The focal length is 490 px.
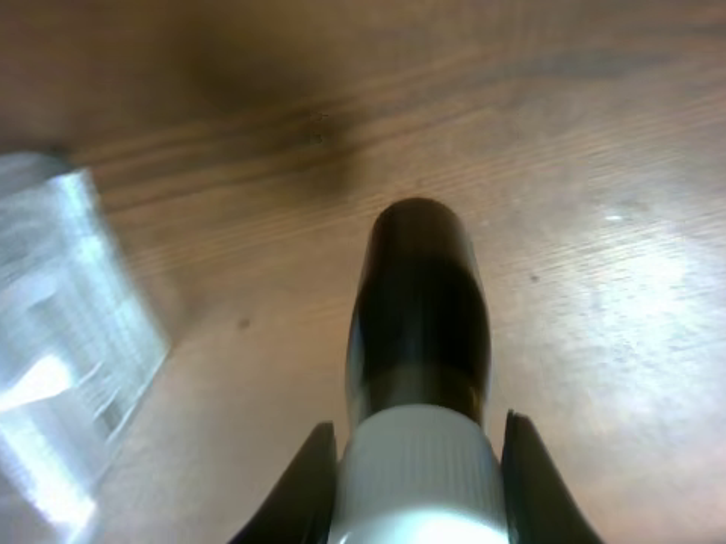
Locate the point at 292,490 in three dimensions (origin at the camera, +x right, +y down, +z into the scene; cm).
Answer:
(-0.9, 3.0, 6.8)

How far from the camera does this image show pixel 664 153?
0.669 feet

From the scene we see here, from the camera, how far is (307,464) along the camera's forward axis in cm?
7.4

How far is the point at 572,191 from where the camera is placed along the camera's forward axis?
212 mm

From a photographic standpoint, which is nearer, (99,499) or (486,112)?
(486,112)

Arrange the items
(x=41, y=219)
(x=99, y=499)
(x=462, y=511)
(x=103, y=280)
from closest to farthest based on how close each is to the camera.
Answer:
1. (x=462, y=511)
2. (x=41, y=219)
3. (x=103, y=280)
4. (x=99, y=499)

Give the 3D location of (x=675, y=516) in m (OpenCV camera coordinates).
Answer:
(0.197, 0.154, 0.295)

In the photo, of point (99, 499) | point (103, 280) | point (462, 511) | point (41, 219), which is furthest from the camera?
point (99, 499)

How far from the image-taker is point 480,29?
187 millimetres

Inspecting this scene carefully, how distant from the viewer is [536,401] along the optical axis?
0.260 m

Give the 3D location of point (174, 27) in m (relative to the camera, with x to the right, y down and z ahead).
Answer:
(-0.072, -0.094, 0.190)

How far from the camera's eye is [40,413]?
16.8 centimetres

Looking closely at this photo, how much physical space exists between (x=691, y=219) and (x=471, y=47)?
129 mm

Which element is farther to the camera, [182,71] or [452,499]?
[182,71]

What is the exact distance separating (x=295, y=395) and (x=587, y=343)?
0.154 m

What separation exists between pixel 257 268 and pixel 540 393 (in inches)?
6.35

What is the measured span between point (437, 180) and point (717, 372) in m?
0.187

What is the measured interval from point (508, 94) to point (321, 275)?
0.114 meters

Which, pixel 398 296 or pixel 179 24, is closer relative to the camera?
pixel 398 296

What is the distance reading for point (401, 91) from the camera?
0.197m

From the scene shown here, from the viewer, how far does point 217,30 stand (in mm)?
190

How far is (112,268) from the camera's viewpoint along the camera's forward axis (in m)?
0.226

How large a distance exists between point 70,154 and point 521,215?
0.642ft
